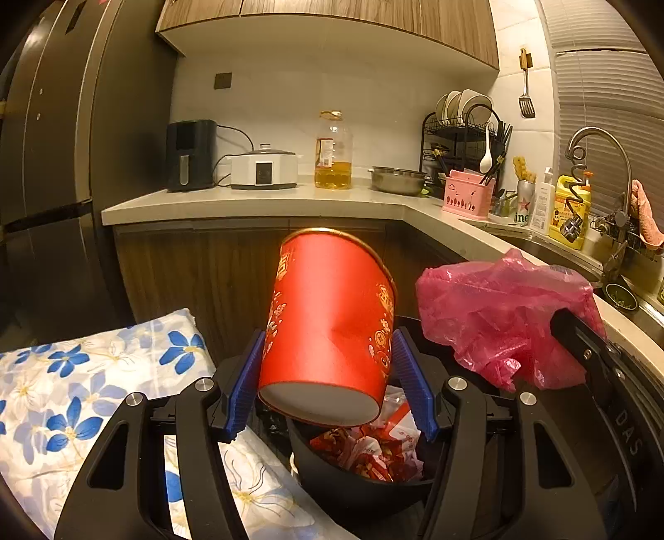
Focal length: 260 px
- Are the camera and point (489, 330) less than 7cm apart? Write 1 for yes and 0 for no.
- 0
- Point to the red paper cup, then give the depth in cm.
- (327, 327), 9cm
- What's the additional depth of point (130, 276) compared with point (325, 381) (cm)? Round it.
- 60cm.
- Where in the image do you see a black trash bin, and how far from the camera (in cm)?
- (353, 486), 14cm
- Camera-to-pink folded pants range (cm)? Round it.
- I don't see any pink folded pants in this image.
